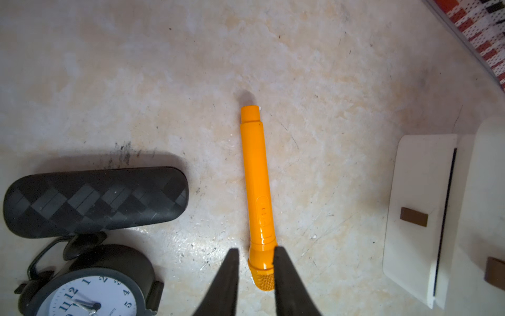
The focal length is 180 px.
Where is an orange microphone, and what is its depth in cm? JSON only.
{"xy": [256, 177], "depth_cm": 23.2}
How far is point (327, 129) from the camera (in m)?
0.293
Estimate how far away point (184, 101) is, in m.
0.227
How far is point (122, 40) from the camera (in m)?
0.203
